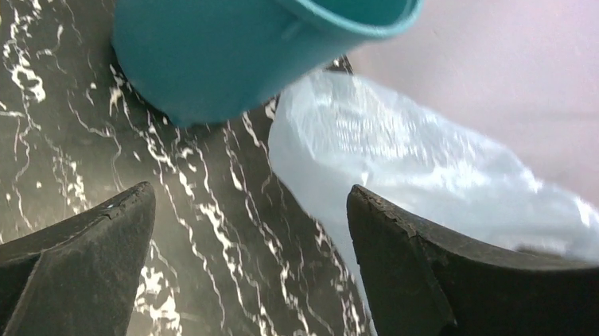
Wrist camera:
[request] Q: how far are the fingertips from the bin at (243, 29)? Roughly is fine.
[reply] 0.14 m
